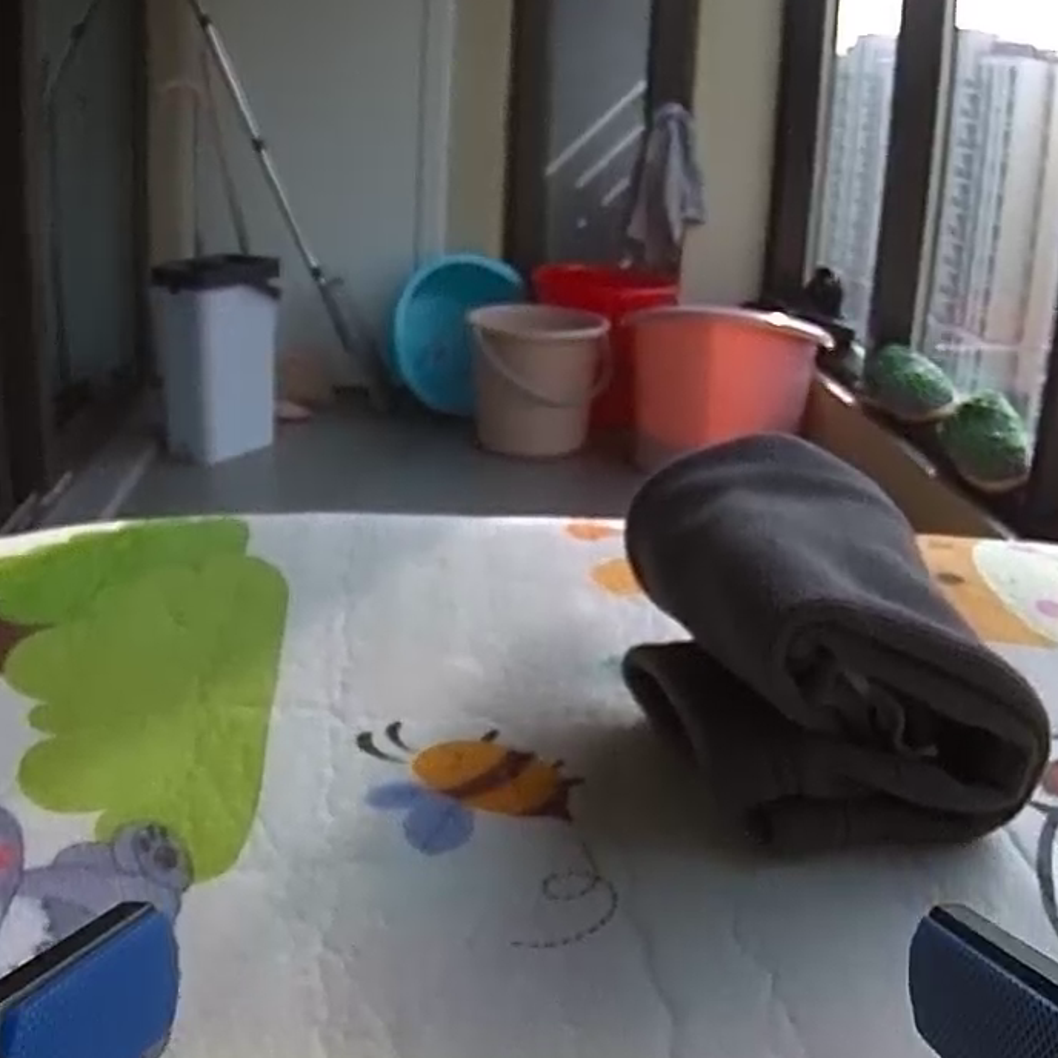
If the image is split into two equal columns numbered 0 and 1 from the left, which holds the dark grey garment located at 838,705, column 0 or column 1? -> column 1
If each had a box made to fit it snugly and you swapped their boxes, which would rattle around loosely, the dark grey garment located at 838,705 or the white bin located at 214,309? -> the dark grey garment
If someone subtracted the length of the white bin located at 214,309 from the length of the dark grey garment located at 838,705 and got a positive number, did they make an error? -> yes
